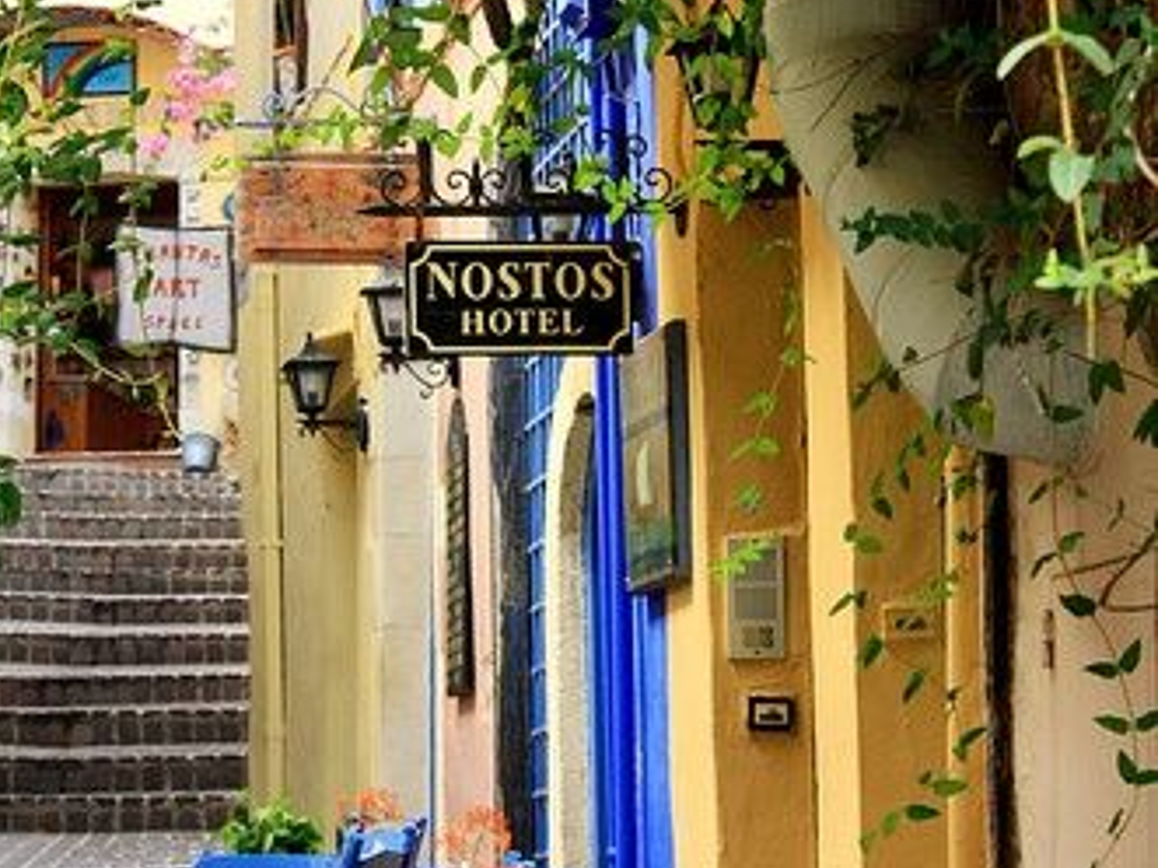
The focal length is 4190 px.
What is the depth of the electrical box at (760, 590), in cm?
991.4
